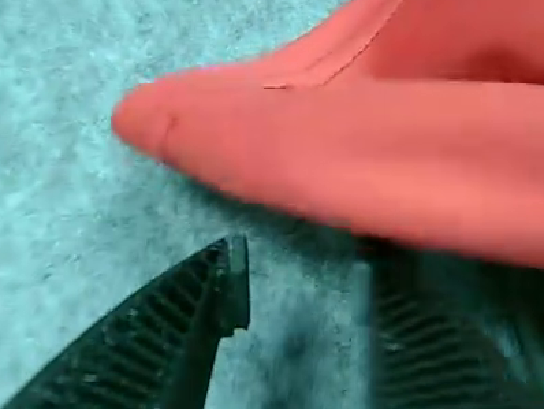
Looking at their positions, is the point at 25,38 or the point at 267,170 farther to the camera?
the point at 25,38

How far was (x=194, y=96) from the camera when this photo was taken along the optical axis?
14.1 cm

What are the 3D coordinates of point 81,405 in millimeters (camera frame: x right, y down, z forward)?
(-26, 27, 87)

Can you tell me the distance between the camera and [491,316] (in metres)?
0.156

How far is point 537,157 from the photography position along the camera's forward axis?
0.334ft

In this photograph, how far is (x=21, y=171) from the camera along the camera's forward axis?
0.533 feet

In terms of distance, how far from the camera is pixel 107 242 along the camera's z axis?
15.8 centimetres

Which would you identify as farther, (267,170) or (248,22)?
(248,22)

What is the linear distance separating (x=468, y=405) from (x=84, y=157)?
0.116 metres

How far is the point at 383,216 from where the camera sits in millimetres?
114

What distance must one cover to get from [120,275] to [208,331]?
4.9 centimetres

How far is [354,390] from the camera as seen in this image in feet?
0.490

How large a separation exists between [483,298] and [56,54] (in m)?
0.131

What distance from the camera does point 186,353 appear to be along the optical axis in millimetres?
99

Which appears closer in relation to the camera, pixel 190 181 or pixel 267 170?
pixel 267 170

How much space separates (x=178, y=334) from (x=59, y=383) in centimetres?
2.0

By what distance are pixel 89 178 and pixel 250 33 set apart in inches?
2.41

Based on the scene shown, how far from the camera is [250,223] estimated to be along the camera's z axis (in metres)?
0.160

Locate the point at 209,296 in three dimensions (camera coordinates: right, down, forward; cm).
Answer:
(-1.1, 1.7, 11.6)

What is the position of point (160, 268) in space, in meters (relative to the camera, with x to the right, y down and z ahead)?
(-0.028, 0.016, 0.156)

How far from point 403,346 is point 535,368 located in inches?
2.81
